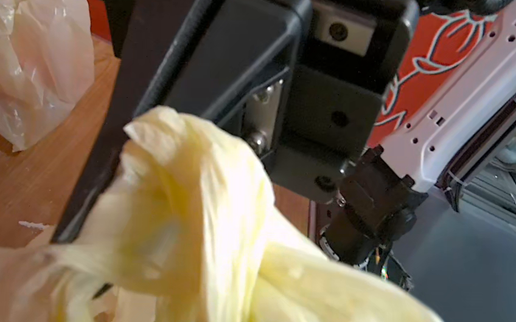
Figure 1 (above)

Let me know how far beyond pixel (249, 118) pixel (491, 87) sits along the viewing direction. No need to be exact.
The gap is 26 centimeters.
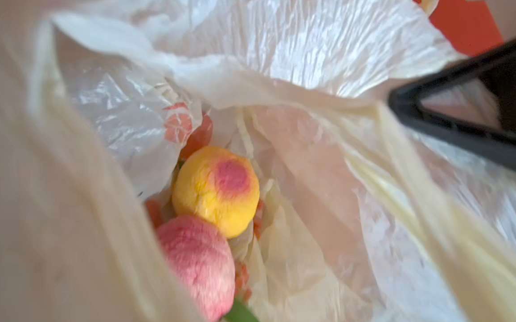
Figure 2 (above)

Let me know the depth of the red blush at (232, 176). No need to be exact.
22 centimeters or so.
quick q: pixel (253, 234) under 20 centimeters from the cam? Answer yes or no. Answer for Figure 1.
yes
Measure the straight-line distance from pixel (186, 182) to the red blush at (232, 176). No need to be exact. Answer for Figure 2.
Just about 3 centimeters.
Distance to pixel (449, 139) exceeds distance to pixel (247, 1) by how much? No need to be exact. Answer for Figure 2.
by 2 centimeters
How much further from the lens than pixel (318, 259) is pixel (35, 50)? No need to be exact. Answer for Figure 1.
Estimated 33 centimeters.
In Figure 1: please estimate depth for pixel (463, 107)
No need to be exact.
It's 40 centimeters away.
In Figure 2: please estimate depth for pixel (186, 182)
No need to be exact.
Somewhere near 21 centimeters.
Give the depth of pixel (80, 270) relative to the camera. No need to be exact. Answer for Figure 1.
Estimated at 8 centimeters.
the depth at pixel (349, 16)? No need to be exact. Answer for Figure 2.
About 14 centimeters from the camera.
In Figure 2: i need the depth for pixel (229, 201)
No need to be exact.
I'd say 21 centimeters.
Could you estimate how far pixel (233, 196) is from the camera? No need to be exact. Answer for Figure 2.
22 centimeters from the camera.
